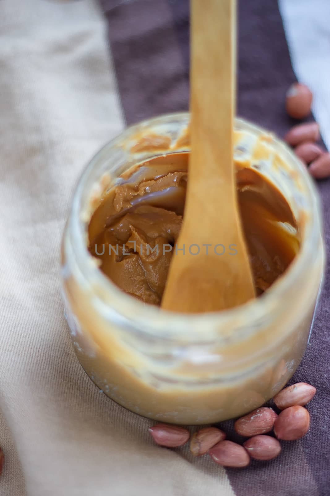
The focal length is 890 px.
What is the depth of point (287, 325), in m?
0.252
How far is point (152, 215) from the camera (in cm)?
30.5
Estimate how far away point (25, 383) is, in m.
0.290
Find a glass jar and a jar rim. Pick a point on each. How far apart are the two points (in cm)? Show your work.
Glass jar: pixel (180, 341), depth: about 23.8 cm
Jar rim: pixel (177, 320), depth: about 23.7 cm
Difference in the image plane: about 0.6 cm
Depth difference = 23.8 - 23.7 = 0.1 cm
Total distance = sqrt(difference in the image plane^2 + depth difference^2) = sqrt(0.6^2 + 0.1^2) = 0.6 cm
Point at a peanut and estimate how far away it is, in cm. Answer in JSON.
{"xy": [295, 395], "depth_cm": 29.1}
